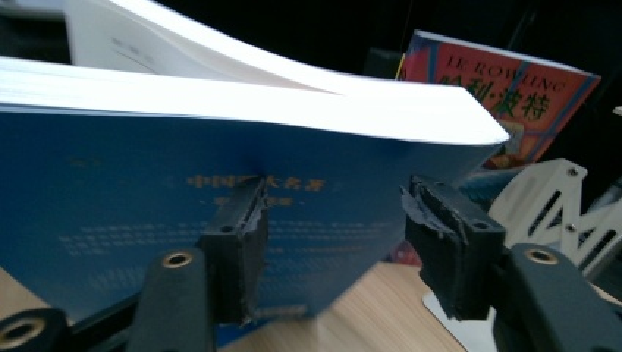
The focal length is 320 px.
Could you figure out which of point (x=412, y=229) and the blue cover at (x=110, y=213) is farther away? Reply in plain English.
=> The blue cover at (x=110, y=213) is farther.
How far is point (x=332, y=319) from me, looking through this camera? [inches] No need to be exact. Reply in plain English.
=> 12 inches or so.
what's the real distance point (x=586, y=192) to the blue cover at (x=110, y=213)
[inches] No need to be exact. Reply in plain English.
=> Close to 82 inches.
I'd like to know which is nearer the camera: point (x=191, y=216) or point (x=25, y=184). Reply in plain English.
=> It looks like point (x=25, y=184) is nearer.
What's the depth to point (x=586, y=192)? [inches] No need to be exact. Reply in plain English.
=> Looks like 63 inches.
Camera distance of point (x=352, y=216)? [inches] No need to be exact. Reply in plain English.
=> About 6 inches.
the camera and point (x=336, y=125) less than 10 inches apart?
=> yes
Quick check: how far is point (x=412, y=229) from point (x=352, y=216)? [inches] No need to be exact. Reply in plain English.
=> approx 3 inches
